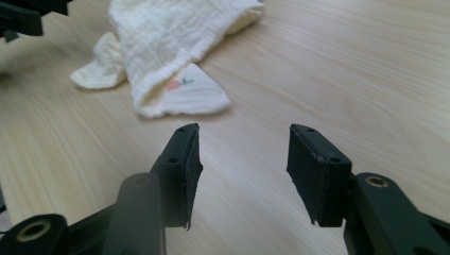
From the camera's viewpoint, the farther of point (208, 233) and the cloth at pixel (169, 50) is the cloth at pixel (169, 50).
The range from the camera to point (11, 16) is 21.6 centimeters.
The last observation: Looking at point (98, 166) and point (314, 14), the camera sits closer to point (98, 166).
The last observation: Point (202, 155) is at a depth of 18.1 centimeters.
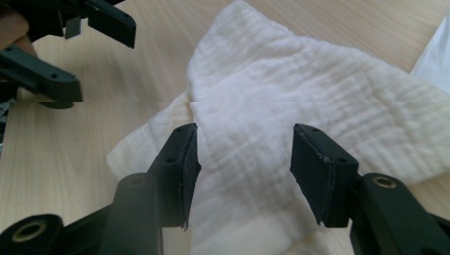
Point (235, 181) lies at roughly 14.7 centimeters from the camera.
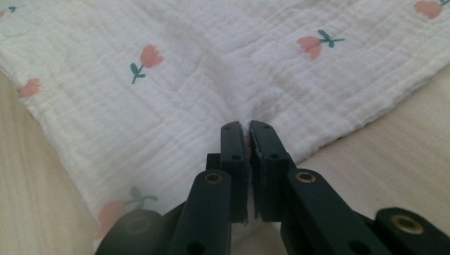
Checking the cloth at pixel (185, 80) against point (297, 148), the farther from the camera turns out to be the cloth at pixel (185, 80).
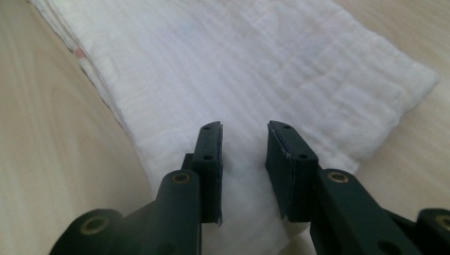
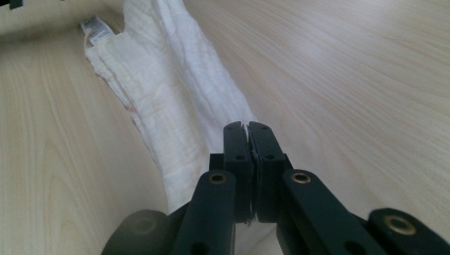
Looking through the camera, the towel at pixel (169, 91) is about 21.5 centimeters away.
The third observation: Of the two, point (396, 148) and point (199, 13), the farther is point (199, 13).
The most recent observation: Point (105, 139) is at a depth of 19.9 centimeters.
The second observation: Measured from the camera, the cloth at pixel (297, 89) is 17.4 centimeters away.
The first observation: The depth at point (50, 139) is 22.1 centimeters.
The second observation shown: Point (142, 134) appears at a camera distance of 18.1 centimeters.
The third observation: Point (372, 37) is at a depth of 13.9 centimeters.
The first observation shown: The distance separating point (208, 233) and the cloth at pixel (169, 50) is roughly 18.2 centimeters.
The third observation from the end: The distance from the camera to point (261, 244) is 9.4 centimeters.
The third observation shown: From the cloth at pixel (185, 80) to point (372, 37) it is 11.5 centimeters.
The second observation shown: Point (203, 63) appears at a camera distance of 20.5 centimeters.
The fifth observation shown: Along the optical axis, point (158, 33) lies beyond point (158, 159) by 6.1 centimeters.
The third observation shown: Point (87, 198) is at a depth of 9.5 centimeters.
